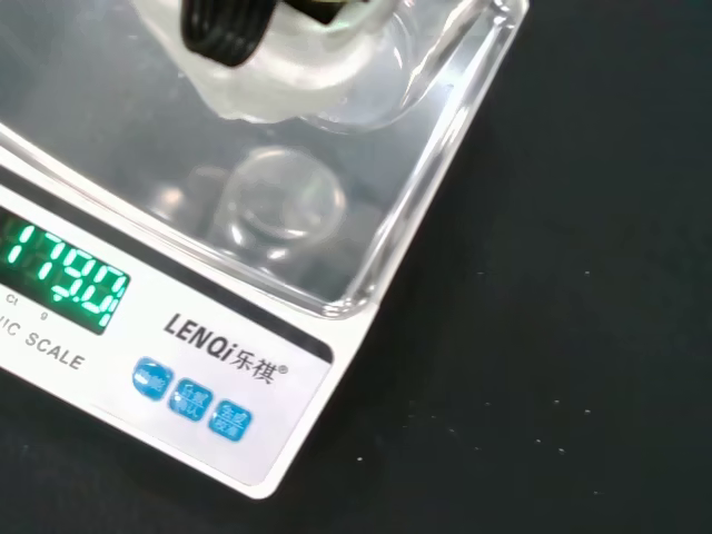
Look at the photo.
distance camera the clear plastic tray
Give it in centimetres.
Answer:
24.4cm
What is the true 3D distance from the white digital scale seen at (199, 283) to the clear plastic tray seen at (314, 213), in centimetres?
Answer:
4.8cm
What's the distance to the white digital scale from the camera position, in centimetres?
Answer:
24.2cm
